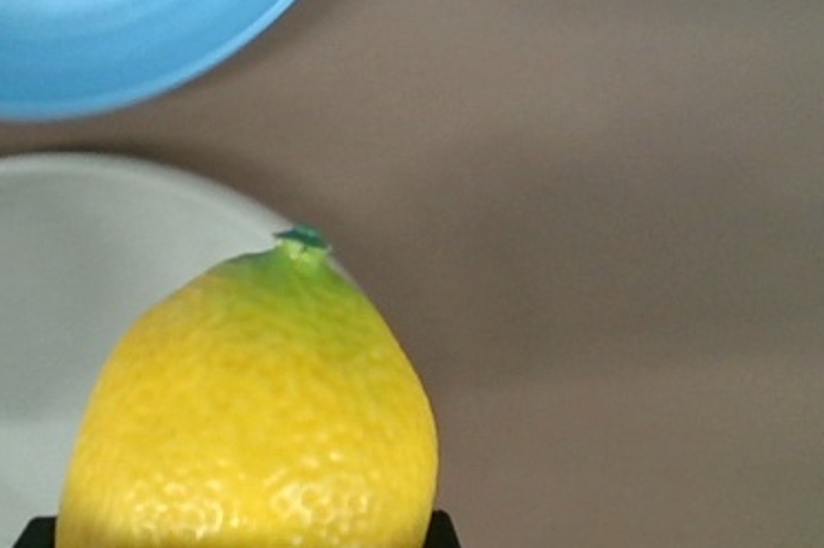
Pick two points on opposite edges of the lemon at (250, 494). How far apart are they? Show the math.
Real size ≈ 5.8 cm
Edges: (73, 456), (424, 533)
Apparent size = sqrt((424 - 73)^2 + (533 - 456)^2) = 359 px
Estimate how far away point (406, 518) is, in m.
0.135
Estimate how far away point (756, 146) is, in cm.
25.7
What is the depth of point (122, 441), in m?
0.132
